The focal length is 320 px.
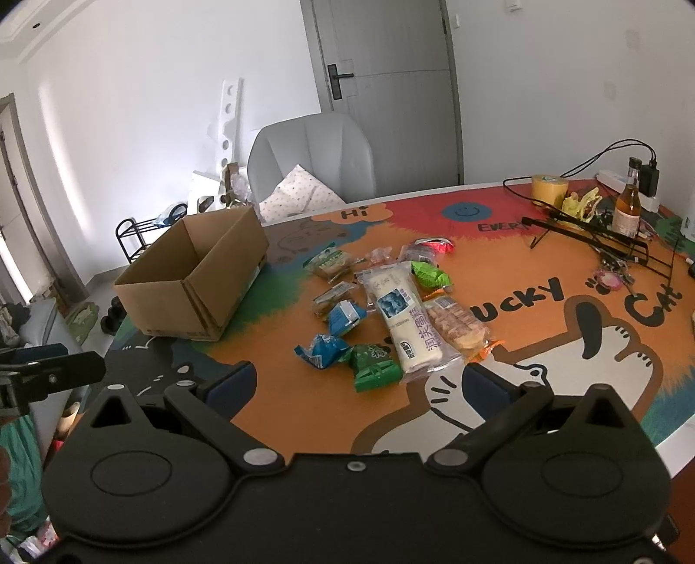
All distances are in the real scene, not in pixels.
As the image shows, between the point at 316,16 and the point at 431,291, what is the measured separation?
76.06 inches

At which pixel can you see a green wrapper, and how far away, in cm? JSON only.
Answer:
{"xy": [374, 367], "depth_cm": 28.4}

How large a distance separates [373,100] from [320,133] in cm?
88.1

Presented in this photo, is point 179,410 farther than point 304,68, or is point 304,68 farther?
point 304,68

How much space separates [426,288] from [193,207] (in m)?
1.797

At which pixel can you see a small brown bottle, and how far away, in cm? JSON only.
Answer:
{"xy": [626, 213], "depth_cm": 39.7}

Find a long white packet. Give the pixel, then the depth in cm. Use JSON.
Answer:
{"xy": [402, 317], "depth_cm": 31.6}

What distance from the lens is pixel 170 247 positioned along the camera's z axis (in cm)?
48.0

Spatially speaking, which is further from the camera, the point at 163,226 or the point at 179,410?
the point at 163,226

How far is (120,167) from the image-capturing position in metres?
1.782

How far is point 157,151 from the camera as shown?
69.58 inches

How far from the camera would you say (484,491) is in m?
0.045

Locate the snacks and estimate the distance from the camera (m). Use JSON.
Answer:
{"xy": [382, 300], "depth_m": 0.337}

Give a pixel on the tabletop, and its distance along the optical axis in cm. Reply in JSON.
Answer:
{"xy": [543, 243], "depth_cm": 44.8}

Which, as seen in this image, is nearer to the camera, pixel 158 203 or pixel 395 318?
pixel 395 318

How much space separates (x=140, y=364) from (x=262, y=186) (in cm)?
89.8

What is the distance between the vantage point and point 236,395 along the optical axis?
0.108 m

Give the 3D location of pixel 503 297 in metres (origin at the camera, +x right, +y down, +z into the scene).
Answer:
(0.179, 0.014, 0.369)

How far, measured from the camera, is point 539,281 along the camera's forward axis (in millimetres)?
378

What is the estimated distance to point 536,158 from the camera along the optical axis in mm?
1135

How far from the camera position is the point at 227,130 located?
66.95 inches

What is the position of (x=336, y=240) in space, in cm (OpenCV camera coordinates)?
(-3.4, -7.9, 55.5)

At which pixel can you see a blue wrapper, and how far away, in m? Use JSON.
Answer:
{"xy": [322, 349], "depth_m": 0.315}
